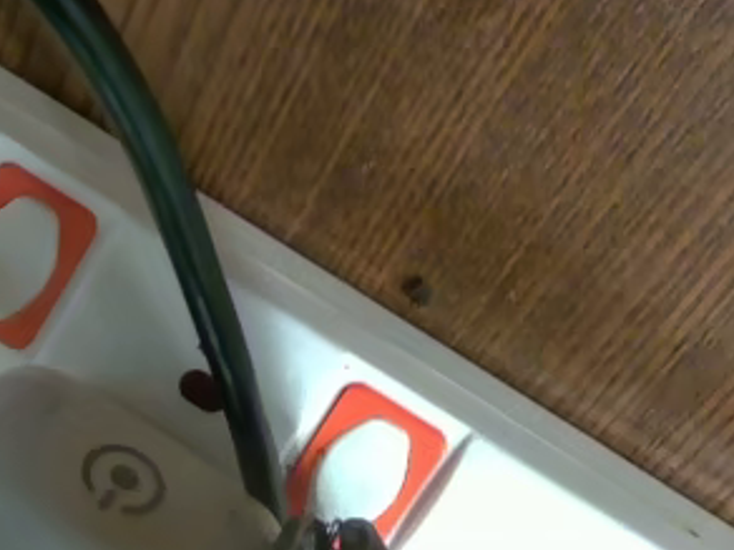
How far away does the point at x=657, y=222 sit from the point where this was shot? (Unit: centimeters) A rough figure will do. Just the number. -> 12
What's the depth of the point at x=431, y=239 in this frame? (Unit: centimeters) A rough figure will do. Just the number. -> 12
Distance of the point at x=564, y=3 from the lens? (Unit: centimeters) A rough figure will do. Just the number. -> 11
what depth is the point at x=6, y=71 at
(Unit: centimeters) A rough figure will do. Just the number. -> 12
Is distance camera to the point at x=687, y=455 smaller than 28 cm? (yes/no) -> yes
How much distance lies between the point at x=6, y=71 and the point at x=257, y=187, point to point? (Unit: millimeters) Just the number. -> 43
